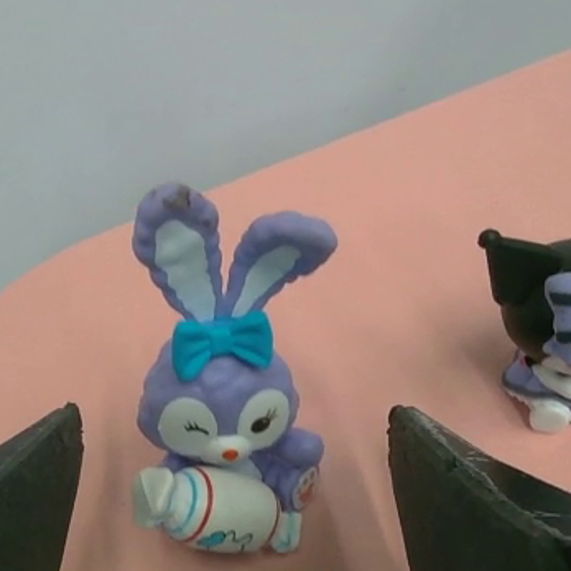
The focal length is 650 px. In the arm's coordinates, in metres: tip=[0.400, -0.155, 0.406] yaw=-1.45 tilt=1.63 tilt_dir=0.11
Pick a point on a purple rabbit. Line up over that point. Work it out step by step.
Purple rabbit: at (229, 489)
Spot straight below the gripper: (232, 423)
Offset right in the image ≈ -0.001 m
Offset up in the image ≈ -0.016 m
Image right, in the arm's axes = (cos(yaw), sin(yaw)) = (cos(-1.45), sin(-1.45)) = (0.121, -0.993)
Image up, in the arm's axes = (-sin(yaw), cos(yaw)) = (0.993, 0.121)
Move = offset right × image right + offset up × image up = -0.001 × (0.121, -0.993) + (-0.016) × (0.993, 0.121) = (-0.016, -0.001) m
New position = tip + move = (0.400, -0.155) + (-0.016, -0.001) = (0.384, -0.156) m
Length of the move = √((-0.016)² + (-0.001)²) = 0.016 m
Lined up to begin with (within 0.02 m)? 0.016 < 0.02, so yes
